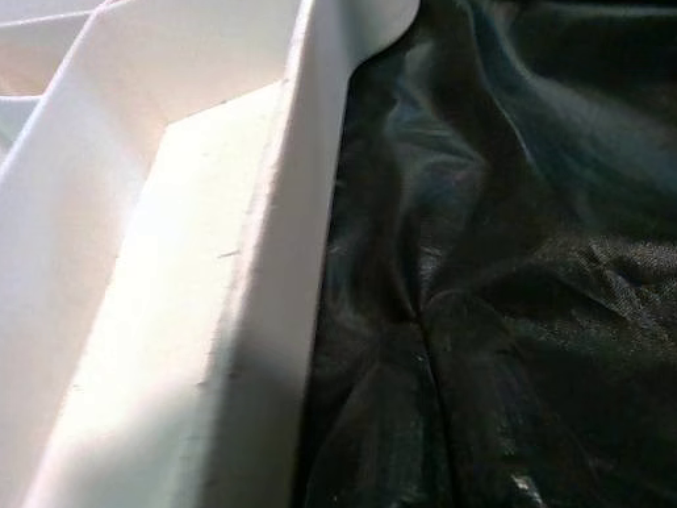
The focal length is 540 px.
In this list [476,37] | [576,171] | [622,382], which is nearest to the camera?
[622,382]

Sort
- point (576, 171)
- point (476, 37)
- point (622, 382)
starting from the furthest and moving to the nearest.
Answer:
point (476, 37) > point (576, 171) > point (622, 382)

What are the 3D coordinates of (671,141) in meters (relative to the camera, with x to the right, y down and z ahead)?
(0.082, -0.028, 0.128)

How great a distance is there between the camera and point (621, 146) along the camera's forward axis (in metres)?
0.13

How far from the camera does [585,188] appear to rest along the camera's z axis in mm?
124

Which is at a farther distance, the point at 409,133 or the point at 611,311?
the point at 409,133

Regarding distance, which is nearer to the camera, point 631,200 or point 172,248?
point 631,200

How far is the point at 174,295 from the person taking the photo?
151 mm

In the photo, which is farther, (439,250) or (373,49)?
(373,49)

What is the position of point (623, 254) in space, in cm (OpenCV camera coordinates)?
(6.0, 0.0, 10.9)

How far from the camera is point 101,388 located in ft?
0.45

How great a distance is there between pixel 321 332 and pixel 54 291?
7.7 centimetres

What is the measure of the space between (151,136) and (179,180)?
0.03m

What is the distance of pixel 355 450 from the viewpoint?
0.06 meters

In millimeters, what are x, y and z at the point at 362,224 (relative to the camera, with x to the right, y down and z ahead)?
(6, -7, 132)

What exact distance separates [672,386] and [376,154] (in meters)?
0.09

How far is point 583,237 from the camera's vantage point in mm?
113

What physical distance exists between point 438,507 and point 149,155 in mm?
172

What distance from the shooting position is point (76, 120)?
6.39 inches

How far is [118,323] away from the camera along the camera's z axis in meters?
0.15

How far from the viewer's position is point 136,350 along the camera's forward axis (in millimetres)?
141

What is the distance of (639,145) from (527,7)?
0.09 meters
